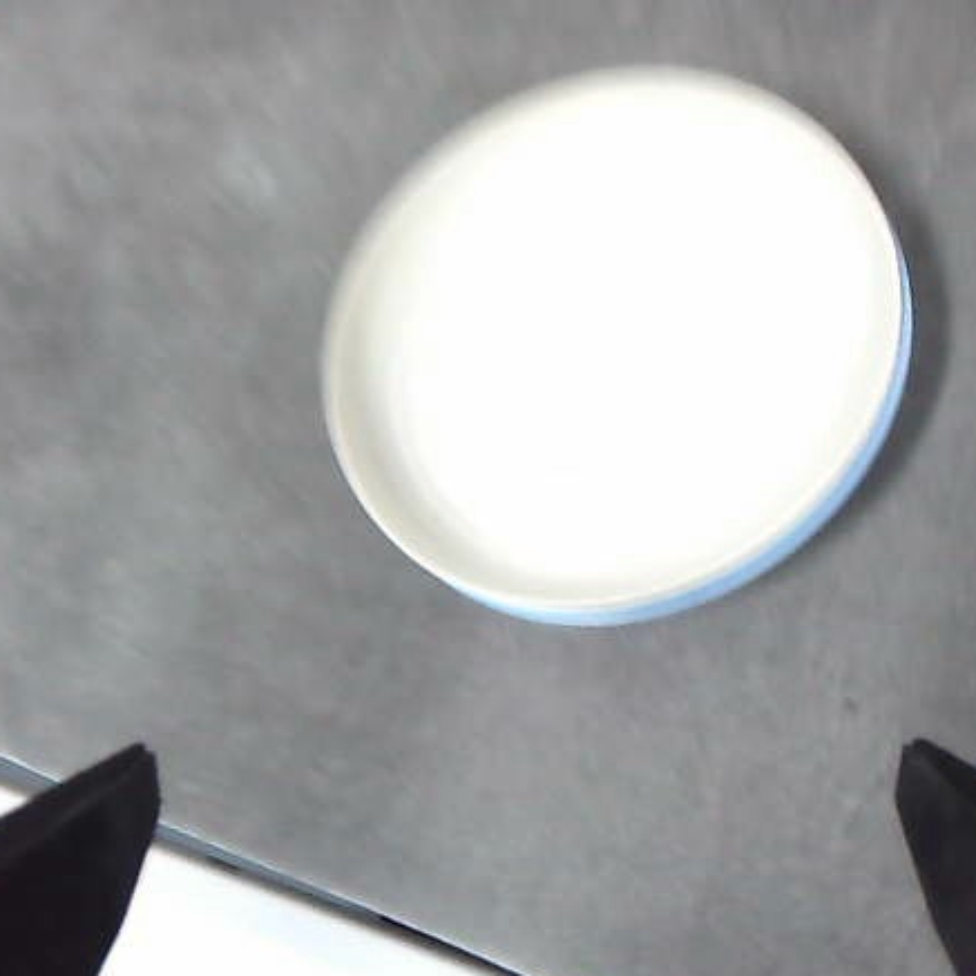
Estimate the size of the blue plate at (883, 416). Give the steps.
Physical size: about 20.4 cm
Opposite edges: (360, 500), (873, 192)
Size in the image = sqrt((873 - 360)^2 + (500 - 192)^2) = 598 px
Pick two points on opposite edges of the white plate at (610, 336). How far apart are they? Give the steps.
Physical size: about 20.3 cm
Opposite edges: (369, 512), (867, 180)
Size in the image = sqrt((867 - 369)^2 + (512 - 180)^2) = 599 px
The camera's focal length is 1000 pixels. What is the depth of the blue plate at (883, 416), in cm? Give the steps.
Depth = focal length * physical size / size in the image = 1000 * 20.4 / 598 = 34.1 cm
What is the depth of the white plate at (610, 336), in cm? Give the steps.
Depth = focal length * physical size / size in the image = 1000 * 20.3 / 599 = 33.9 cm
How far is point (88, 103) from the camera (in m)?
0.54
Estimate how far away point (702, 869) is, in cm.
30.9
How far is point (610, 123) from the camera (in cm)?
38.7
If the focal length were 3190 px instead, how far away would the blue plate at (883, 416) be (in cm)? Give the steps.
Depth = focal length * physical size / size in the image = 3190 * 20.4 / 598 = 108.8 cm
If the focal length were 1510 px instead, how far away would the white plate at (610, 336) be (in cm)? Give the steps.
Depth = focal length * physical size / size in the image = 1510 * 20.3 / 599 = 51.2 cm
